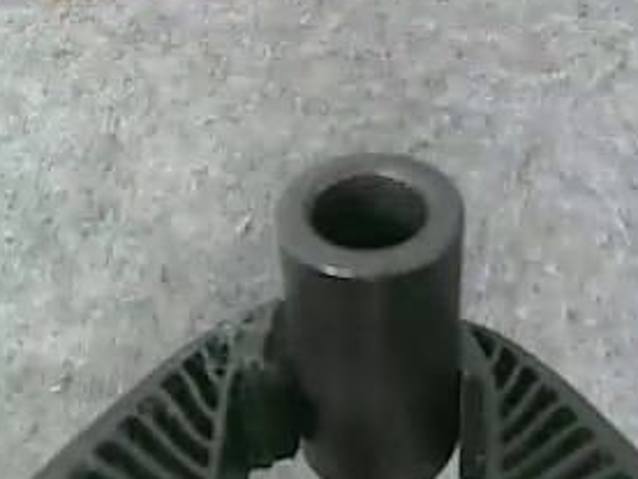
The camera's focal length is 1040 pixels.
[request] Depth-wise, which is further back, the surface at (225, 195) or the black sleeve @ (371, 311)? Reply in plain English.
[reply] The surface at (225, 195), I'd say.
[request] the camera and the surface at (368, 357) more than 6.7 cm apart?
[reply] Yes.
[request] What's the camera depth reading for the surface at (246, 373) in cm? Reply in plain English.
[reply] Somewhere near 12.2 cm.
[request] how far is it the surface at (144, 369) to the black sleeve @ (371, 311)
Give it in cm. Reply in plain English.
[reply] Best guess: 21.6 cm.
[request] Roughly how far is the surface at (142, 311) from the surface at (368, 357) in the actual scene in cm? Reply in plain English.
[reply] Looks like 21.9 cm.
